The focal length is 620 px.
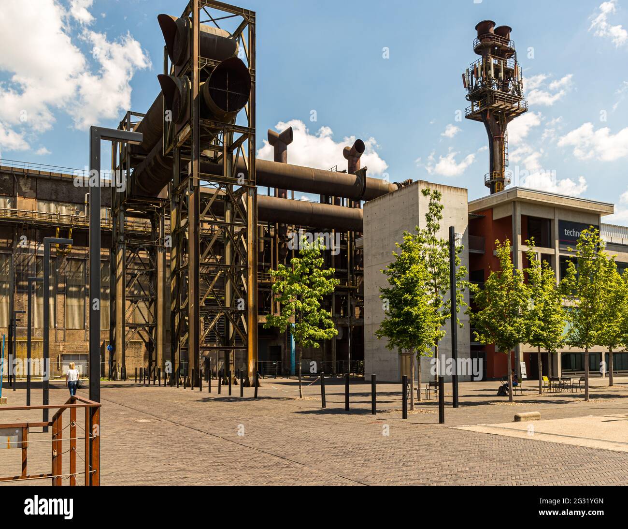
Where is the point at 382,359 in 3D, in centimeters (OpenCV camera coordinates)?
(501, 687, 4488)

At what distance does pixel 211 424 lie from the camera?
17406 millimetres

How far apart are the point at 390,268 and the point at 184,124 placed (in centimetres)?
1887

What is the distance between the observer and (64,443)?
14.1m

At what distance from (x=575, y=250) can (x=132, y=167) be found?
36569 millimetres

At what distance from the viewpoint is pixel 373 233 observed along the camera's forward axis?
47.0 metres

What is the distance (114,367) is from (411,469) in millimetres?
42524

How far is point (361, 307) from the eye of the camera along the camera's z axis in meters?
65.6

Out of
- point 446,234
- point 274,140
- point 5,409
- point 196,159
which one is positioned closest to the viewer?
point 5,409

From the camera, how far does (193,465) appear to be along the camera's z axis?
1085 centimetres

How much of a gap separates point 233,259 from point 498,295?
18.3 metres

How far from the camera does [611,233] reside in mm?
58312

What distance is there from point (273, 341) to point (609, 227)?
34027 millimetres

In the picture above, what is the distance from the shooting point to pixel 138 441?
13.8m

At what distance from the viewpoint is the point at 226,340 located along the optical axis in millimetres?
38875

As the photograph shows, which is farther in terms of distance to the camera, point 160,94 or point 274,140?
point 274,140

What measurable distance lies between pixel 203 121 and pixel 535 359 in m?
32.8

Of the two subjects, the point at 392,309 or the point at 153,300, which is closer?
the point at 392,309

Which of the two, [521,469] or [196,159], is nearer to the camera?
[521,469]

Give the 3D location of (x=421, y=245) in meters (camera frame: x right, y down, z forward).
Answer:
(4.24, -0.75, 24.19)

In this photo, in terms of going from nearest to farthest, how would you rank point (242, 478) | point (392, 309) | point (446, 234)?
point (242, 478), point (392, 309), point (446, 234)

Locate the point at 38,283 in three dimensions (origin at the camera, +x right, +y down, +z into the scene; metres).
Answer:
(-22.87, 1.55, 51.25)

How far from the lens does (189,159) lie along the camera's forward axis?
3984 cm
